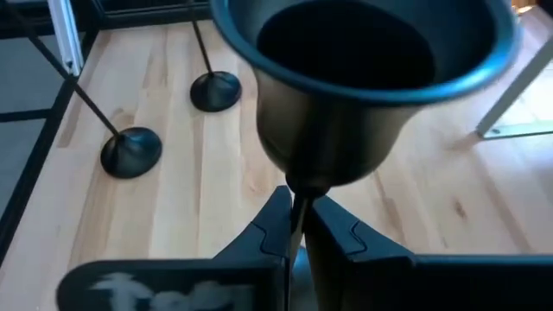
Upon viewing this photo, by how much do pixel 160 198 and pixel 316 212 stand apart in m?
0.254

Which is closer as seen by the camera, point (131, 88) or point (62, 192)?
point (62, 192)

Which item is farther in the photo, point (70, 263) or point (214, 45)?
point (214, 45)

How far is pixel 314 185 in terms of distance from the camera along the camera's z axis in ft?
0.250

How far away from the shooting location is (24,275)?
0.855ft

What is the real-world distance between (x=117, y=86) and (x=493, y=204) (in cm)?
47.7

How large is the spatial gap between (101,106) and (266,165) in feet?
0.795

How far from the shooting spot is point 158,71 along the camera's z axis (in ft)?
1.333

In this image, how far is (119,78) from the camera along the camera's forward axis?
15.82 inches

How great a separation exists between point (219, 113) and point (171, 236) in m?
0.159

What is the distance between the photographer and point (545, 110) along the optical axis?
33.6cm

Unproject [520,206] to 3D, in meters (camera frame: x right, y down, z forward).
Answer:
(0.246, 0.051, 0.276)

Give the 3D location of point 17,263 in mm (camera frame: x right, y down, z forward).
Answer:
(-243, 104, 266)

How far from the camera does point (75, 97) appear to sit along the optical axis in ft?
1.262

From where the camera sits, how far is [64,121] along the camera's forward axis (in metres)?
0.362

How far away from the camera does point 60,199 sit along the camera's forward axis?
0.300 m

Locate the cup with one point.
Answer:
(346, 78)

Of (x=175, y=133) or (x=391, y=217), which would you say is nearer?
(x=391, y=217)
